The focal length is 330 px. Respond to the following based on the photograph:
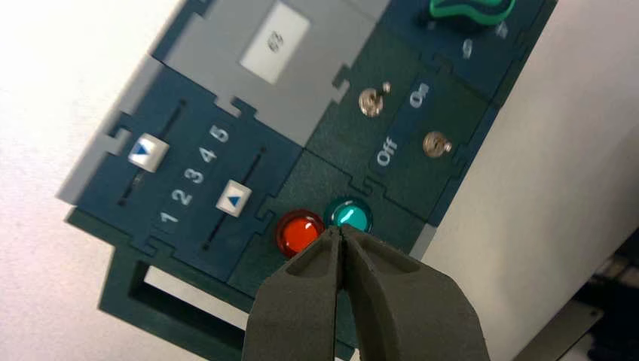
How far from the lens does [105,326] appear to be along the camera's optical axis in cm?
26.8

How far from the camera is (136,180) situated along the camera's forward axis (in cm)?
19.7

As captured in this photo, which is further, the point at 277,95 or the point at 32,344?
the point at 32,344

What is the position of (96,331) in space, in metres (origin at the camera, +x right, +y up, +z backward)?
(-0.184, -0.124, -0.267)

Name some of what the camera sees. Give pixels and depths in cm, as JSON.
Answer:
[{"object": "green button", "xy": [349, 215], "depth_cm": 21.1}, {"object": "red button", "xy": [300, 232], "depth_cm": 20.7}]

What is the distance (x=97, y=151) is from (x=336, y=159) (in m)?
0.145

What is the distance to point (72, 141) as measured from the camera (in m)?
0.258

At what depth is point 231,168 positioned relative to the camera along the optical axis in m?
0.207

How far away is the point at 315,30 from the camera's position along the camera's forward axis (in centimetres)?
21.6

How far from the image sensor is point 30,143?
9.89 inches

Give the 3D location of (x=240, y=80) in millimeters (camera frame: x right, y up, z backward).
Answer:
(-49, 65, -207)

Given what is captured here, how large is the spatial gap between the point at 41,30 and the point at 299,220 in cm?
24.9

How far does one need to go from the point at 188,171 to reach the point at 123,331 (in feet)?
0.555

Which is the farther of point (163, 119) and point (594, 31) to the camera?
point (594, 31)

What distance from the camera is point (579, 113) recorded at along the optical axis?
35.7 cm

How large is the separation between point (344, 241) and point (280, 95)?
12.5 centimetres

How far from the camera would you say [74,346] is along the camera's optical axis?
263 millimetres

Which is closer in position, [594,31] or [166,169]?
[166,169]
